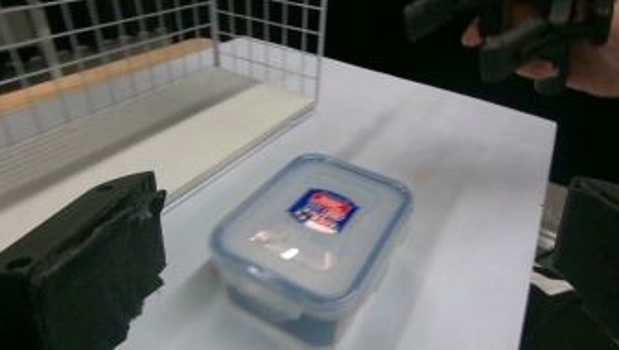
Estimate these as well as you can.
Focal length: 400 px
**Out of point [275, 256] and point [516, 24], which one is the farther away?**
point [516, 24]

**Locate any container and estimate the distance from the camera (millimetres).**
[312, 240], 227 millimetres

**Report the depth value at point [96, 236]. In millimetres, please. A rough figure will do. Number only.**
68

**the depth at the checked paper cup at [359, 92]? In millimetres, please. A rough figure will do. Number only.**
No checked paper cup in view.

